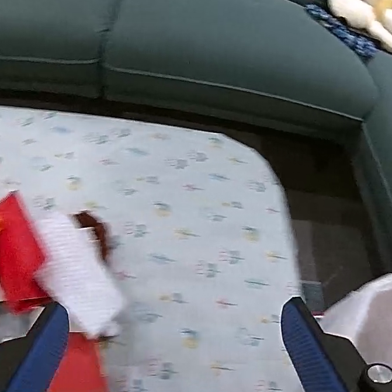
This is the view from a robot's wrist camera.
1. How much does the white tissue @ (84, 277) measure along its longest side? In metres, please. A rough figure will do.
about 0.10 metres
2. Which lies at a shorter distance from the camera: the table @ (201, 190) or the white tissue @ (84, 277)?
the white tissue
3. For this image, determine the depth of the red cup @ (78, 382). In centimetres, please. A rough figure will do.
about 23 centimetres
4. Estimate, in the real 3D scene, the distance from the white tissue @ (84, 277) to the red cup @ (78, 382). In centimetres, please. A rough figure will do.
about 8 centimetres
